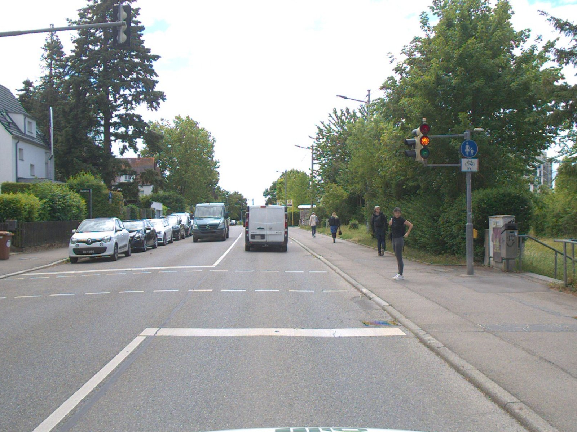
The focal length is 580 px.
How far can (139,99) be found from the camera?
52.4 metres

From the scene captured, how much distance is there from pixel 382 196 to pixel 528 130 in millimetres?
11488

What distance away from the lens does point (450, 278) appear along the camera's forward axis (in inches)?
547

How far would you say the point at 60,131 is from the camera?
60.3 meters

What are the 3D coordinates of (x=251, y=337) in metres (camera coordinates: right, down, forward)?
(-0.46, 1.46, 7.33)

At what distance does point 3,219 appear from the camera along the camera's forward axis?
2346 centimetres

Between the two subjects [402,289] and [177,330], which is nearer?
[177,330]

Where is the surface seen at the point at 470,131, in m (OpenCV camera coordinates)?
(5.24, -2.32, 16.73)

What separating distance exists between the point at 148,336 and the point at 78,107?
48.8 metres

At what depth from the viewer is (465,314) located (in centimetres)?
890

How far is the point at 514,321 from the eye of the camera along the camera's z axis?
324 inches

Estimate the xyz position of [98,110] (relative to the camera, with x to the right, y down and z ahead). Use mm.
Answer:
(-17156, -9103, 52766)

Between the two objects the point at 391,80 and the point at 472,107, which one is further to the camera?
the point at 391,80

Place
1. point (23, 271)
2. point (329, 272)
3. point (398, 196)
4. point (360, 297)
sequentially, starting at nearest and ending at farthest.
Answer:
1. point (360, 297)
2. point (329, 272)
3. point (23, 271)
4. point (398, 196)

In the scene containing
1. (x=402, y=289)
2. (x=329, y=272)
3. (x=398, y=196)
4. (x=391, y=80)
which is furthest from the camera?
(x=398, y=196)

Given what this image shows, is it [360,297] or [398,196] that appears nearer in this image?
[360,297]

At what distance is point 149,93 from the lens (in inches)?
2141

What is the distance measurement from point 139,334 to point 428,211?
1537 cm

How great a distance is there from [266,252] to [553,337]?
17795 millimetres

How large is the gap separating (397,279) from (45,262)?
12.9 m

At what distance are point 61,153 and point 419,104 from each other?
41.7 m

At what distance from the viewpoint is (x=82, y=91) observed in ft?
165

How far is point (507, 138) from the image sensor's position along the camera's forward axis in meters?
18.0
